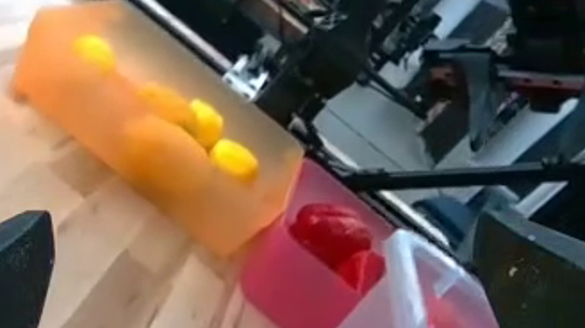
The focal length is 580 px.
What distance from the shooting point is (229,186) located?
1.479 ft

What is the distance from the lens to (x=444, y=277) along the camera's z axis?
343 mm

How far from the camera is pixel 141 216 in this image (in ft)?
1.46

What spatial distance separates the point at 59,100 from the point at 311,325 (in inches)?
10.52

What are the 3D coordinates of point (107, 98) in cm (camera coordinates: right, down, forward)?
(-14.6, -5.1, 44.0)

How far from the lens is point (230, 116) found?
616 millimetres

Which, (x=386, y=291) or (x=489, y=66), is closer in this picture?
(x=386, y=291)

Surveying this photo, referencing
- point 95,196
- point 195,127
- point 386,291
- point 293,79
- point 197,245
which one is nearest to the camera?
point 386,291

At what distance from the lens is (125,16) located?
1.929 feet

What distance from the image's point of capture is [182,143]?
1.472 feet

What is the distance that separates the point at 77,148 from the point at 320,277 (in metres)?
0.21

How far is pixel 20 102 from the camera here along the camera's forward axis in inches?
17.41

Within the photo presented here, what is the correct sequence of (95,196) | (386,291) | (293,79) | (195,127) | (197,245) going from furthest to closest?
(293,79) > (195,127) > (197,245) > (95,196) > (386,291)

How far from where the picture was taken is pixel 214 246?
0.47 m

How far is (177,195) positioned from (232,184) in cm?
4.8

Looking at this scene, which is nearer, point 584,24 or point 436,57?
point 584,24

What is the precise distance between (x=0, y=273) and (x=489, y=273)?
83 millimetres

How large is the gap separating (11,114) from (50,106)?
35 mm

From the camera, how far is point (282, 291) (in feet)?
1.47

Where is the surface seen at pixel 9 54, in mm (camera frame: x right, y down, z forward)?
(-253, -98, 485)

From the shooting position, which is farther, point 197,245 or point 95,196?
point 197,245

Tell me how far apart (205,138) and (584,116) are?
30.9 cm

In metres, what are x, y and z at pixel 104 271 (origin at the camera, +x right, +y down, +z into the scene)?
(-0.123, 0.071, 0.368)
